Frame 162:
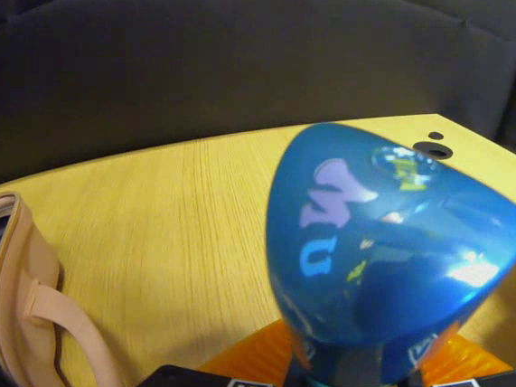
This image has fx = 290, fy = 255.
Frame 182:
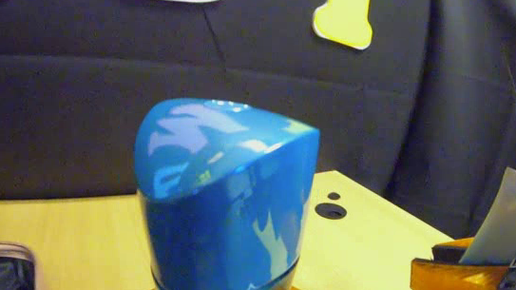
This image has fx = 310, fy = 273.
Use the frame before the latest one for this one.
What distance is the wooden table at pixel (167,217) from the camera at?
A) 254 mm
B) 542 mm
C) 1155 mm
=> A
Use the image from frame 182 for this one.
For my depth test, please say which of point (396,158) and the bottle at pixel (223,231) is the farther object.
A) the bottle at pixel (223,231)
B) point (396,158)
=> B
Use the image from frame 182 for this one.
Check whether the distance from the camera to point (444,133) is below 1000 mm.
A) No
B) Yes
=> B
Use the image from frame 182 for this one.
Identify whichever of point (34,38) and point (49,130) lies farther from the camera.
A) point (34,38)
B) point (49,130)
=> B
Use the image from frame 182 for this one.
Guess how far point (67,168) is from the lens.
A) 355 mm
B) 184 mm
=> A
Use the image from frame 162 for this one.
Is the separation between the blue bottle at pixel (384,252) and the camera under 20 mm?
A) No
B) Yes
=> A
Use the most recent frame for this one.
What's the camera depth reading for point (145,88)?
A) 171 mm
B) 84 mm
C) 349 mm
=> C
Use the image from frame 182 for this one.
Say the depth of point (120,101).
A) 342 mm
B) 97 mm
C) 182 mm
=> A
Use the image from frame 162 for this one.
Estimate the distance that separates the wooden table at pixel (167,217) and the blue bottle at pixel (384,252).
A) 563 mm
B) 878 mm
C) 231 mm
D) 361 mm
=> C
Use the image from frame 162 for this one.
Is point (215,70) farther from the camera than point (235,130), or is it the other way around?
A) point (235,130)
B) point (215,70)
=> A
